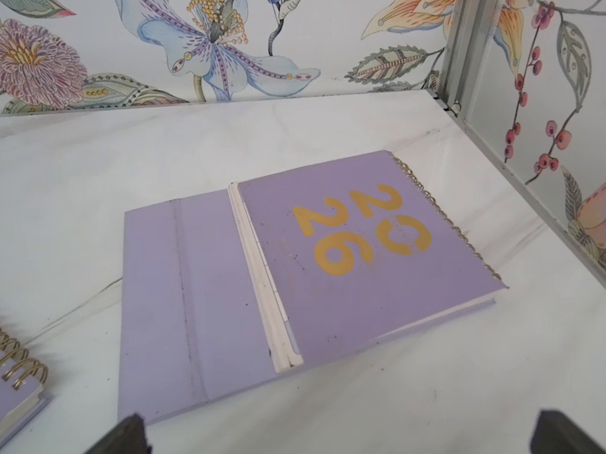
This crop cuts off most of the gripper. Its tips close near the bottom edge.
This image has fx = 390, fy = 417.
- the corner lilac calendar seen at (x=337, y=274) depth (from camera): 23.8 cm.
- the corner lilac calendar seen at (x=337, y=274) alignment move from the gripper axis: Left 0.2 cm, down 4.5 cm.
